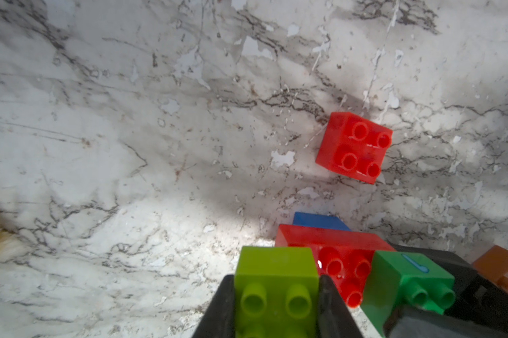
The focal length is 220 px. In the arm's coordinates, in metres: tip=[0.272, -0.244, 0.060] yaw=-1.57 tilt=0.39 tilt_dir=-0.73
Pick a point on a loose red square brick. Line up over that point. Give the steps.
Loose red square brick: at (354, 146)
Where the gripper would land: (272, 284)
Gap right in the image ≈ 0.054 m
Gap up in the image ≈ 0.050 m
Image right, in the arm's axes = (cos(yaw), sin(yaw)) = (cos(-1.57), sin(-1.57)) = (0.001, -1.000)
Image up, in the arm's axes = (-sin(yaw), cos(yaw)) = (1.000, 0.001)
Move = gap right × image right + gap up × image up = 0.054 × (0.001, -1.000) + 0.050 × (1.000, 0.001) = (0.050, -0.054) m
Target = tip + move = (0.272, -0.244) + (0.050, -0.054) = (0.322, -0.298) m
Length of the move = √(0.050² + (-0.054)²) = 0.074 m
Lined up before moving (within 0.02 m)? 0.074 ≥ 0.02, so no
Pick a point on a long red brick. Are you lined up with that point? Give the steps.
Long red brick: at (326, 244)
Where the gripper would land: (272, 284)
Gap right in the image ≈ 0.029 m
Gap up in the image ≈ 0.009 m
Image right, in the arm's axes = (cos(yaw), sin(yaw)) = (cos(-1.57), sin(-1.57)) = (0.001, -1.000)
Image up, in the arm's axes = (-sin(yaw), cos(yaw)) = (1.000, 0.001)
Move = gap right × image right + gap up × image up = 0.029 × (0.001, -1.000) + 0.009 × (1.000, 0.001) = (0.009, -0.029) m
Target = tip + move = (0.272, -0.244) + (0.009, -0.029) = (0.281, -0.273) m
Length of the move = √(0.009² + (-0.029)²) = 0.030 m
Lined up (within 0.02 m)? 0.030 ≥ 0.02, so no
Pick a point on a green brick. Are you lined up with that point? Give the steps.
Green brick: at (405, 278)
Where the gripper would land: (272, 284)
Gap right in the image ≈ 0.056 m
Gap up in the image ≈ 0.001 m
Image right, in the arm's axes = (cos(yaw), sin(yaw)) = (cos(-1.57), sin(-1.57)) = (0.001, -1.000)
Image up, in the arm's axes = (-sin(yaw), cos(yaw)) = (1.000, 0.001)
Move = gap right × image right + gap up × image up = 0.056 × (0.001, -1.000) + 0.001 × (1.000, 0.001) = (0.001, -0.056) m
Target = tip + move = (0.272, -0.244) + (0.001, -0.056) = (0.273, -0.300) m
Length of the move = √(0.001² + (-0.056)²) = 0.056 m
Lined up (within 0.02 m)? 0.056 ≥ 0.02, so no
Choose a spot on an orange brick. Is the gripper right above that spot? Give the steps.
Orange brick: at (502, 272)
Where the gripper would land: (272, 284)
Gap right in the image ≈ 0.197 m
Gap up in the image ≈ -0.050 m, ignoring height (the point only appears above the landing spot because of the viewpoint)
Image right, in the arm's axes = (cos(yaw), sin(yaw)) = (cos(-1.57), sin(-1.57)) = (0.001, -1.000)
Image up, in the arm's axes = (-sin(yaw), cos(yaw)) = (1.000, 0.001)
Move = gap right × image right + gap up × image up = 0.197 × (0.001, -1.000) + (-0.050) × (1.000, 0.001) = (-0.050, -0.197) m
Target = tip + move = (0.272, -0.244) + (-0.050, -0.197) = (0.222, -0.441) m
Length of the move = √((-0.050)² + (-0.197)²) = 0.203 m
Lined up (within 0.02 m)? 0.203 ≥ 0.02, so no
